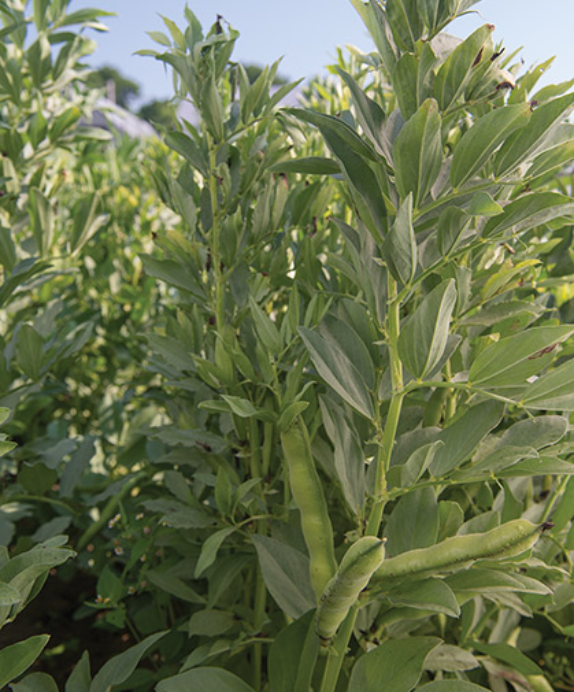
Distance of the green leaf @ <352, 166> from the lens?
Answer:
The green leaf @ <352, 166> sits about 29.8 inches away.
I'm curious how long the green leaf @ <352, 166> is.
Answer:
It's 3.8 inches long.
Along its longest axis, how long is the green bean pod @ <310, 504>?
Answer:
5.3 inches or so.
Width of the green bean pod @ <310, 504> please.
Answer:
Probably around 0.8 inches.
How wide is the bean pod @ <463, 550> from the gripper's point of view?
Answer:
0.7 inches
